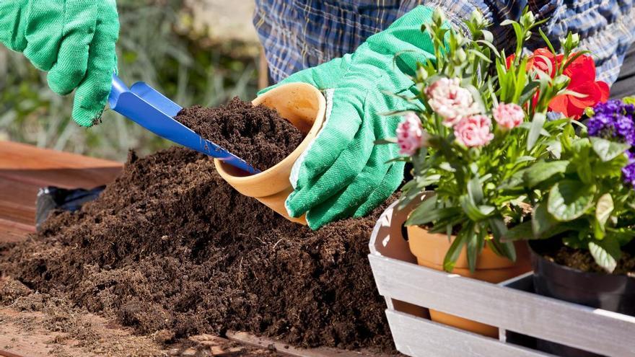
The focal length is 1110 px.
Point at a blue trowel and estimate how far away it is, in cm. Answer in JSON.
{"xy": [164, 120], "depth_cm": 110.9}
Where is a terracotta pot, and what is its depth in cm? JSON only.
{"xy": [278, 175], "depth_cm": 108.3}
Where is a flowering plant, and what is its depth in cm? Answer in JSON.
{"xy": [488, 131], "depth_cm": 87.4}
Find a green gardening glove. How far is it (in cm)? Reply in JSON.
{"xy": [357, 125], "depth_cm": 110.8}
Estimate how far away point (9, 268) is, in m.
1.21
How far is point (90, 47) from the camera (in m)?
1.16
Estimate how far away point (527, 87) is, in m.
0.95
